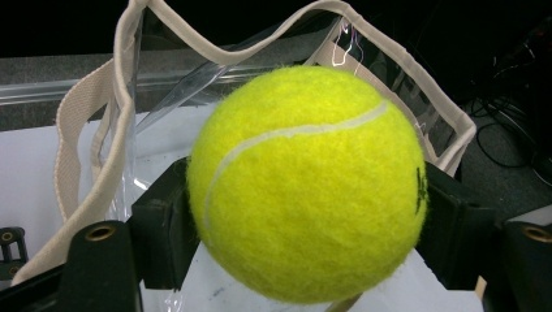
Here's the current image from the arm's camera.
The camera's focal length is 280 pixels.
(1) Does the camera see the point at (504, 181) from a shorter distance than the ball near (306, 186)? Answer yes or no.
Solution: No
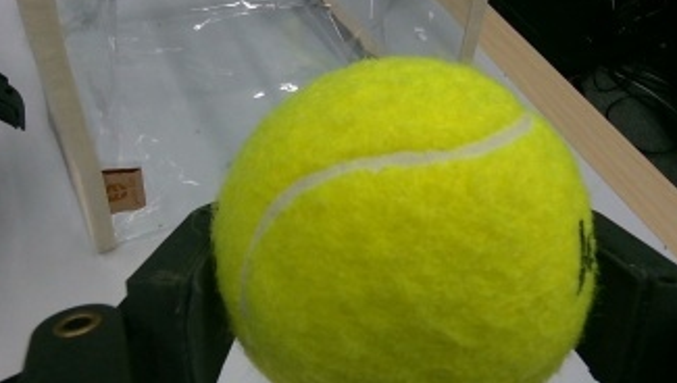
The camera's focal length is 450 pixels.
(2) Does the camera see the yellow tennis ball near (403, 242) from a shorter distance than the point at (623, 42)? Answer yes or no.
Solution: Yes
